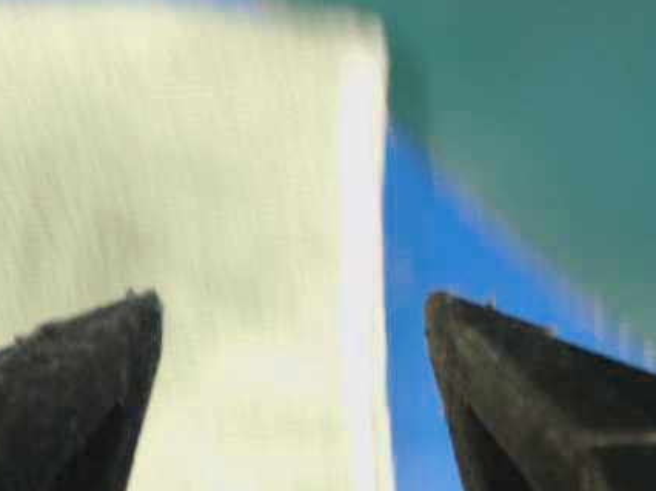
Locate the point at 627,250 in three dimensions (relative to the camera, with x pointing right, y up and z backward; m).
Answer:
(0.083, -0.001, -0.279)

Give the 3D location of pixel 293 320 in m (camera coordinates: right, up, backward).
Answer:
(-0.010, -0.022, -0.288)

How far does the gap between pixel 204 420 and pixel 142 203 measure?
64 millimetres

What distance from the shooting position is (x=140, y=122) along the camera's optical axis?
293 mm

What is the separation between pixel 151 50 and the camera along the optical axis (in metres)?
0.30

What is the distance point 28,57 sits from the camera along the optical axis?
11.47 inches

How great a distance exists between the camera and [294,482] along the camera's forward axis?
0.914 ft

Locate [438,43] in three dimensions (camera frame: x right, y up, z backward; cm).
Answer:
(2.8, 5.2, -26.0)

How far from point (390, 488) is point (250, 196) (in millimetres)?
94

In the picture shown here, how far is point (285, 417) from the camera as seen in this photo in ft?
0.93

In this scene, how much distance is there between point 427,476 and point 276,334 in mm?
60

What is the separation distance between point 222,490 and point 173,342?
0.04 m

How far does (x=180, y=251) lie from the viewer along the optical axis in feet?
0.94

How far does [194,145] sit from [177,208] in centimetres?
2.0

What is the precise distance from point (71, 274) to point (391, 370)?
96 millimetres

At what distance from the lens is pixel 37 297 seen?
274 millimetres

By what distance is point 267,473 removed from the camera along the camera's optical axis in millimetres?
278

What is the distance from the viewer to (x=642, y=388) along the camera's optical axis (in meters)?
0.10
